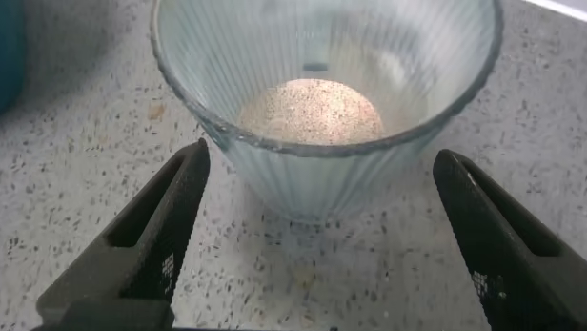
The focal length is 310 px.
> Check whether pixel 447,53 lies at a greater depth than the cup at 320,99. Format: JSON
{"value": false}
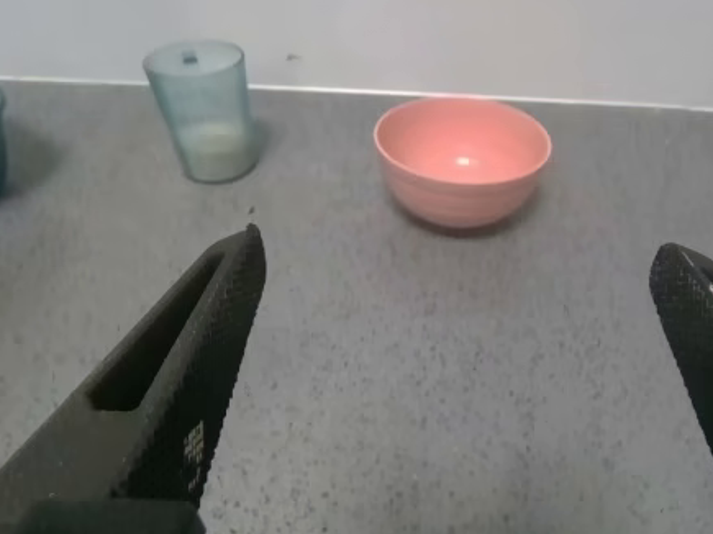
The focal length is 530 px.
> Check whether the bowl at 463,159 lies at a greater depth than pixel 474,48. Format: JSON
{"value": false}
